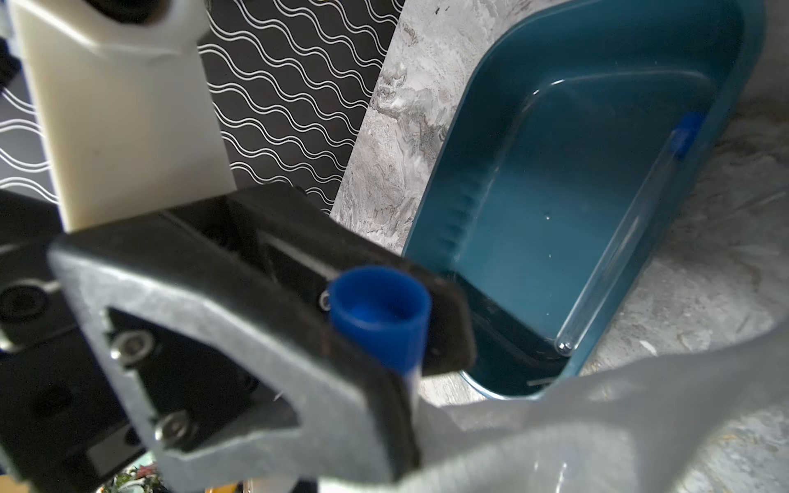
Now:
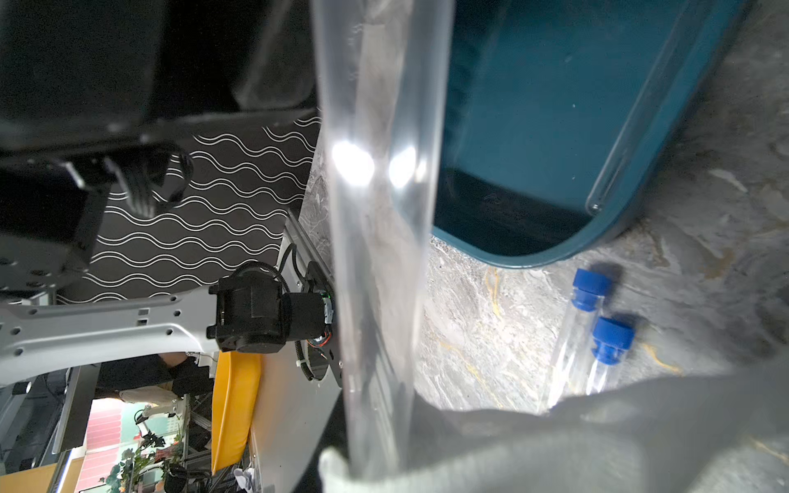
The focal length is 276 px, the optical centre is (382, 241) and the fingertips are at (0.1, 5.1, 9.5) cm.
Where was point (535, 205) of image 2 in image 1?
[515, 324]
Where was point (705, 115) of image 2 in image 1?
[638, 297]
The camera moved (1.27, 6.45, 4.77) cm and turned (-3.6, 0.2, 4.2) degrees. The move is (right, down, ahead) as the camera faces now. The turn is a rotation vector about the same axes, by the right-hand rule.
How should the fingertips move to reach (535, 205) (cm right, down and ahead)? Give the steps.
Match in image 1: (515, 324)
Lens distortion: small, but non-square pixels can throw off triangulation
Depth ≈ 18.3 cm
Right of the camera = (x − centre x) × depth ÷ focal length = (535 − 382) × 18.3 ÷ 276 = 10.1 cm
Down from the camera = (y − centre y) × depth ÷ focal length = (205 − 241) × 18.3 ÷ 276 = -2.4 cm
From the fingertips = (right, down, depth) − fingertips = (10.1, -2.4, 18.3) − (0.1, 5.1, 9.5) = (10.0, -7.5, 8.8) cm
Between the fingers? no
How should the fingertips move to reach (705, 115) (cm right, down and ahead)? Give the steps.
Match in image 1: (638, 297)
Lens distortion: small, but non-square pixels can throw off triangulation
Depth ≈ 12.7 cm
Right of the camera ≈ 14.9 cm
Down from the camera ≈ -5.4 cm
From the fingertips = (right, down, depth) − fingertips = (14.9, -5.4, 12.7) − (0.1, 5.1, 9.5) = (14.8, -10.5, 3.2) cm
Between the fingers? no
